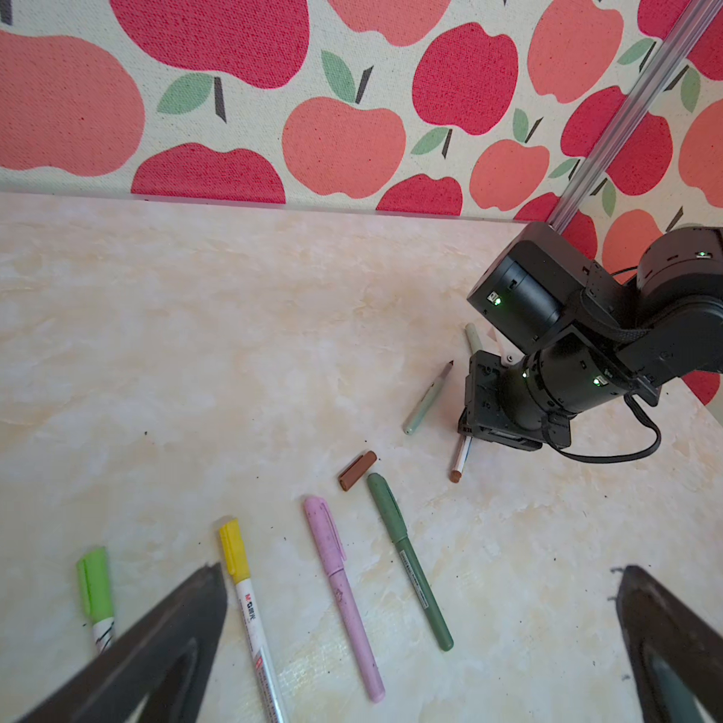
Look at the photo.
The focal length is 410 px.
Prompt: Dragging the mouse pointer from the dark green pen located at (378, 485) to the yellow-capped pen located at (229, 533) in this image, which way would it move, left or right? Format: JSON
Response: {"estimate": "left"}

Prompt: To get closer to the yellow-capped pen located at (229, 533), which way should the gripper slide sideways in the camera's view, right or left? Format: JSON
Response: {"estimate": "left"}

